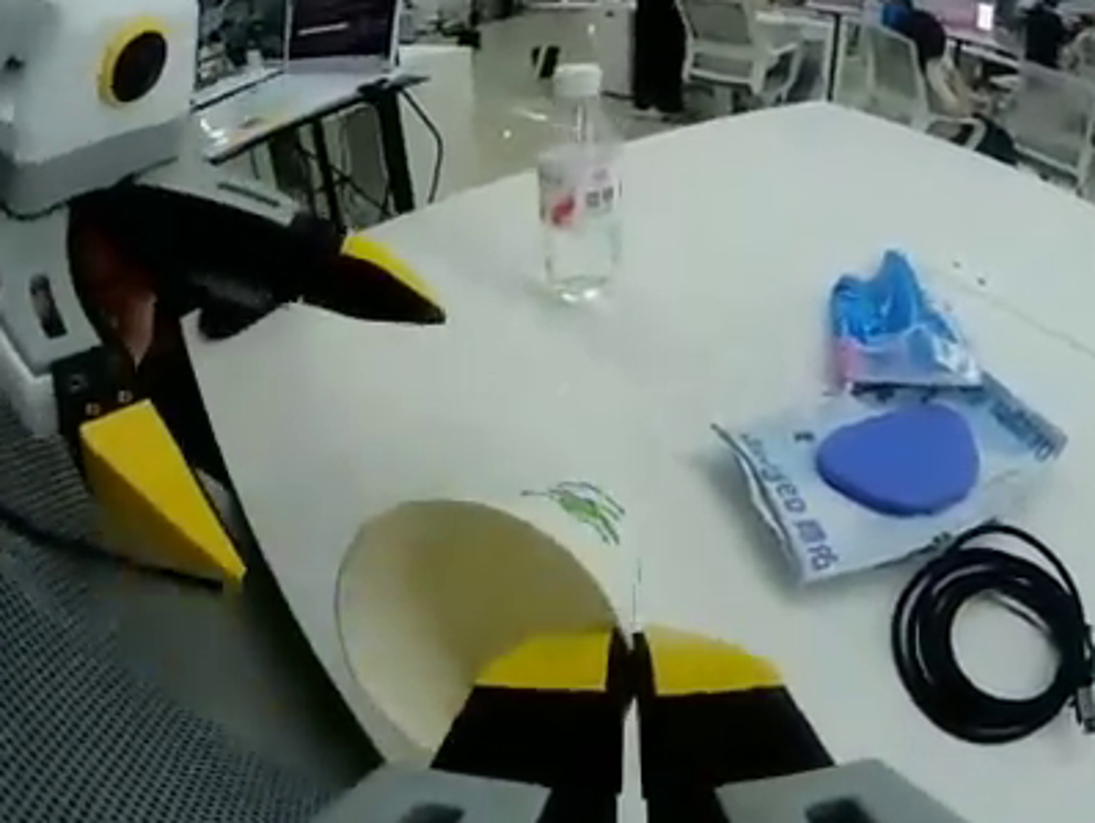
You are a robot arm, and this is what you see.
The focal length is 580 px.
A rope from the camera is just long enough to reach the paper cup. Would it reach the bottle near (579, 169) too?
Answer:
no
Turn the photo upside down with a half-turn. Is the blue disc then to the left or right of the bottle near (579, 169)?
Answer:
left
Which of the blue disc or the bottle near (579, 169) could be slid left, as the camera sees it, without getting any closer to the other?
Answer:
the bottle
If a gradient fades the image to black at its top edge, which of the bottle near (579, 169) or the paper cup would be dimmed more?
Answer:
the bottle
If the two objects were actually the same size, which would look smaller in the image, the blue disc or the paper cup?
Answer:
the blue disc
